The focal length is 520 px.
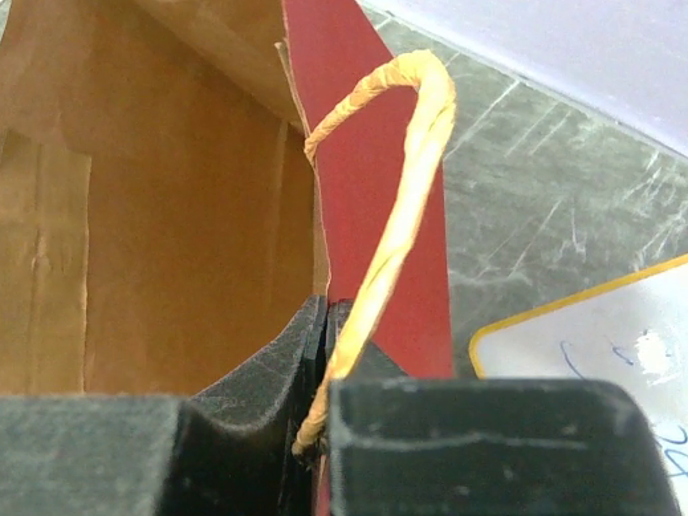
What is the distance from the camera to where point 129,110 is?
249 millimetres

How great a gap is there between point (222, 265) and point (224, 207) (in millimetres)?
34

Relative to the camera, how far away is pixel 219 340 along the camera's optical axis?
29.6 centimetres

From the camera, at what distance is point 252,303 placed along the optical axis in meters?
0.320

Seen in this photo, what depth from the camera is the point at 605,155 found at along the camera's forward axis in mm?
520

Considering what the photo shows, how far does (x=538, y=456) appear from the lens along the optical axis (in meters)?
0.033

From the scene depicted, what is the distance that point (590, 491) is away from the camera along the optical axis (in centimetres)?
3.2

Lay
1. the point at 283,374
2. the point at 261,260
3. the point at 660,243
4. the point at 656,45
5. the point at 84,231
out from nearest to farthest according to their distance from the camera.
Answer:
the point at 283,374, the point at 84,231, the point at 261,260, the point at 656,45, the point at 660,243

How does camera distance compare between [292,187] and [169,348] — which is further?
[292,187]

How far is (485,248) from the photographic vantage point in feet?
1.592

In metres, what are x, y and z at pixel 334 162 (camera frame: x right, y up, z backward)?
(-0.003, 0.030, -0.161)

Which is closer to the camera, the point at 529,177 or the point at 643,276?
the point at 643,276

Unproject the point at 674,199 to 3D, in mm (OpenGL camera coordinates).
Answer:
(333, 59, -515)

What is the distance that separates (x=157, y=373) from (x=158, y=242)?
65 millimetres

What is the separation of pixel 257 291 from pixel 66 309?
122 mm

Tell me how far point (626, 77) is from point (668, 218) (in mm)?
145

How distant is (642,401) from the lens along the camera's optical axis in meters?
0.377

